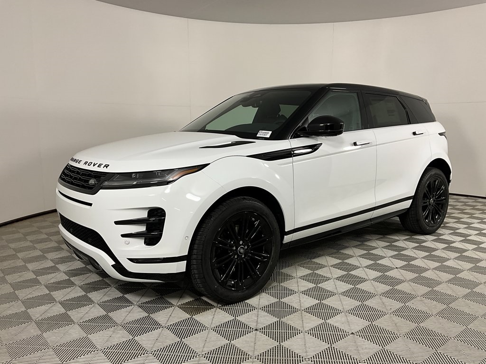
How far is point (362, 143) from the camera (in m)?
3.482
